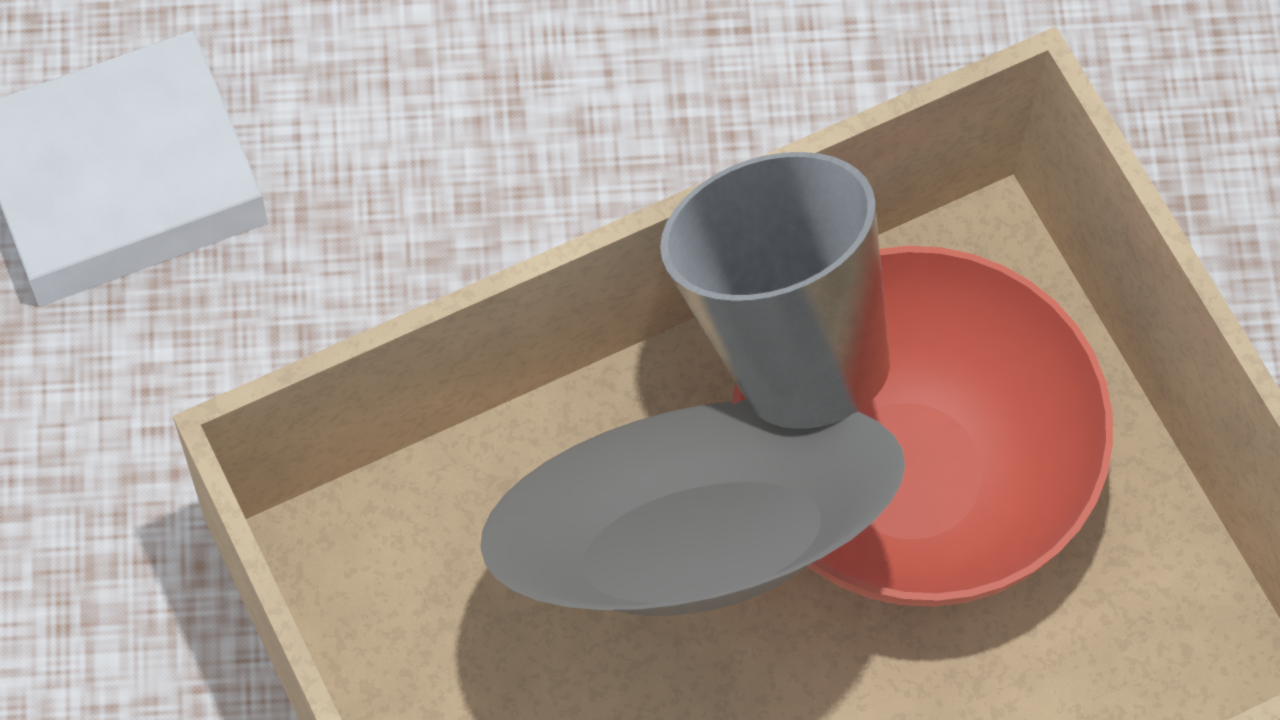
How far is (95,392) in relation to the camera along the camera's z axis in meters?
1.412

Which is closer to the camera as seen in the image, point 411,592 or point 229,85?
point 411,592

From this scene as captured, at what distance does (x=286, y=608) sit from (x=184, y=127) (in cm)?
27.7

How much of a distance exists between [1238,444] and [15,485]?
51.9 cm

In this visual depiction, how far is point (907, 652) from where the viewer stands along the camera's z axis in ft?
4.493

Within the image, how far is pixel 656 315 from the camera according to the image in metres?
1.405

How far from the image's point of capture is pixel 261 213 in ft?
4.704

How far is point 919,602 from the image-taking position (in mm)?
1318

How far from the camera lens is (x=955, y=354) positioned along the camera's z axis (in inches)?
55.38

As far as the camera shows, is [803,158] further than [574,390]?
No

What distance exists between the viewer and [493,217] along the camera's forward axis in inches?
57.03

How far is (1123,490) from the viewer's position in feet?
4.592

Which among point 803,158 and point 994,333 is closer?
point 803,158

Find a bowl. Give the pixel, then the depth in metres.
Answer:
[977,433], 1.404 metres

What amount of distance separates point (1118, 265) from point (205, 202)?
0.396 metres

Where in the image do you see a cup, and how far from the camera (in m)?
(773, 245), 1.331 m

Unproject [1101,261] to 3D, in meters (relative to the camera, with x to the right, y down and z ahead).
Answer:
(0.199, -0.042, 1.398)

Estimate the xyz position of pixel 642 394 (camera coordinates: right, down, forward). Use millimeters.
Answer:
(1, 15, 1413)

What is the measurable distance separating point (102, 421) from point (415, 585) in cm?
15.7
